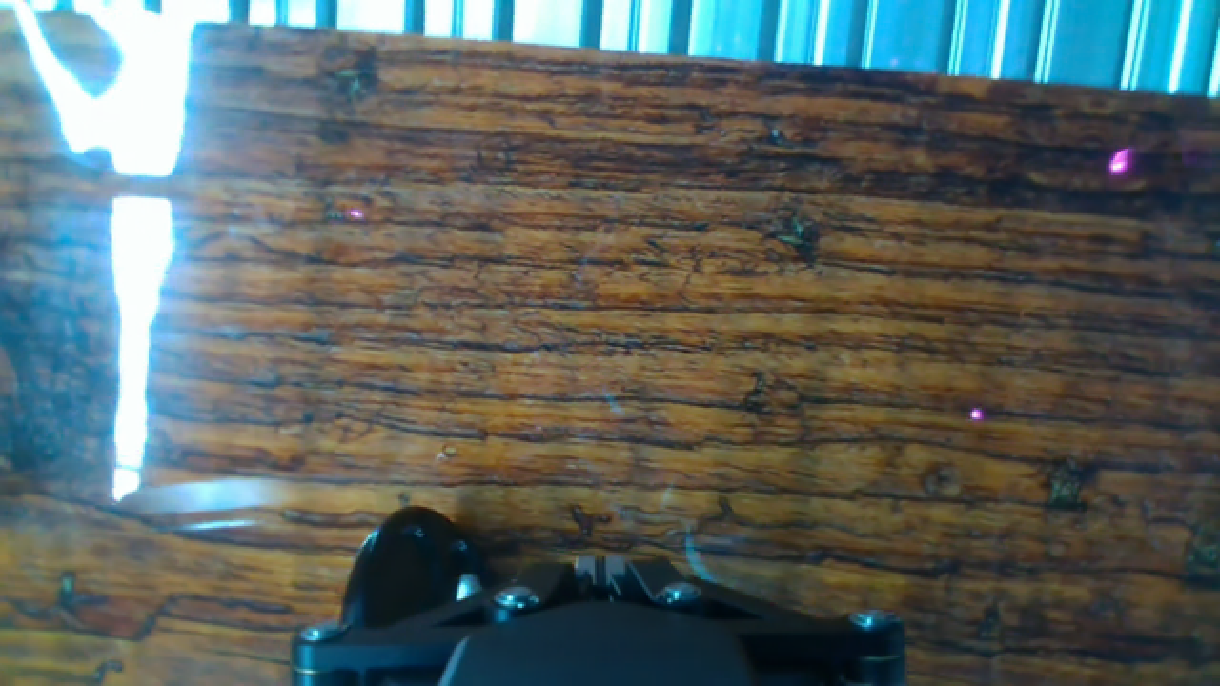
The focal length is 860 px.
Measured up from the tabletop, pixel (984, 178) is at 0 cm.
